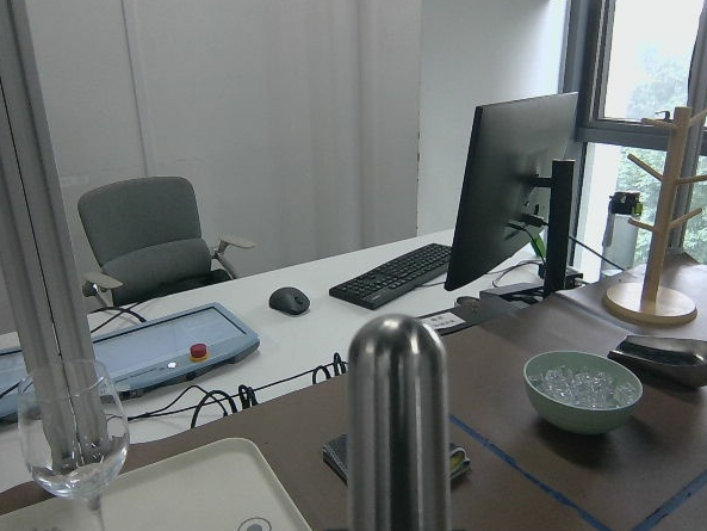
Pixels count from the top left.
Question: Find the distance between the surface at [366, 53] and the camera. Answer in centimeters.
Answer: Maybe 246.5 centimetres.

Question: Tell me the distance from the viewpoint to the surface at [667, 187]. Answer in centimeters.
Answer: I'd estimate 90.3 centimetres.

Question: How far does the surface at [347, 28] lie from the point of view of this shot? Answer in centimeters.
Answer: Roughly 251.6 centimetres.

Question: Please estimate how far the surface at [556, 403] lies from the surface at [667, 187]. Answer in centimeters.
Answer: About 48.7 centimetres.

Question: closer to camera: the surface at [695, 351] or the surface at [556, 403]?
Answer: The surface at [556, 403] is closer.

